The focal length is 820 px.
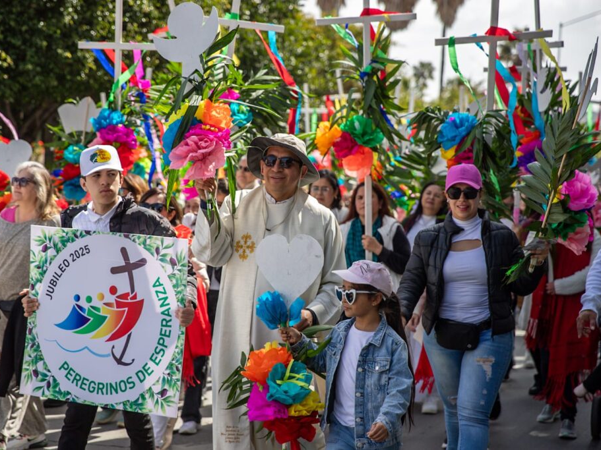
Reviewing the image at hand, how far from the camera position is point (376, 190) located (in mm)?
7192

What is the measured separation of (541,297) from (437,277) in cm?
234

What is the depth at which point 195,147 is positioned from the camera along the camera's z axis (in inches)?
151

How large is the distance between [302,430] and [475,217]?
193cm

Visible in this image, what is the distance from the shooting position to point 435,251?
4.97 meters

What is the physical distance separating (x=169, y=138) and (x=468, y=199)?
191cm

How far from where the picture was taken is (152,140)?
297 inches

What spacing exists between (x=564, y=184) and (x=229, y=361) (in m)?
2.03

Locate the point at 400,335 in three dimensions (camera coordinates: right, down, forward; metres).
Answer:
(0.50, 0.56, 4.15)

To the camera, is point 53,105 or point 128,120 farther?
point 53,105

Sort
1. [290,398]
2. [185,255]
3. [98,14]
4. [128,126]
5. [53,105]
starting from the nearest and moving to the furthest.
[290,398], [185,255], [128,126], [98,14], [53,105]

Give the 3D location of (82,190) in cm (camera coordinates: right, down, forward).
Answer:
(-192, -30, 720)

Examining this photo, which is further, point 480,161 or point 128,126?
point 128,126

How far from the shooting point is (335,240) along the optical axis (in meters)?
4.46

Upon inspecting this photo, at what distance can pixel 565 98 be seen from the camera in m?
4.41

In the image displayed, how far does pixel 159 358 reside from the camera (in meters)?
4.53

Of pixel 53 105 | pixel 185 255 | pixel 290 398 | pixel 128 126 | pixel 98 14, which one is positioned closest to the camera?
pixel 290 398

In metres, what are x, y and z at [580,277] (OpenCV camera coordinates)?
(2.24, 0.42, 6.57)

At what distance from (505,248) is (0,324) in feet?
11.9

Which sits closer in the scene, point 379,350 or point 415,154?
point 379,350

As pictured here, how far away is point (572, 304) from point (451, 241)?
2.24 m

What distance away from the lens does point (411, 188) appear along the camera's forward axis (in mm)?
8074

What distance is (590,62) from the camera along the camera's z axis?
4.11 m
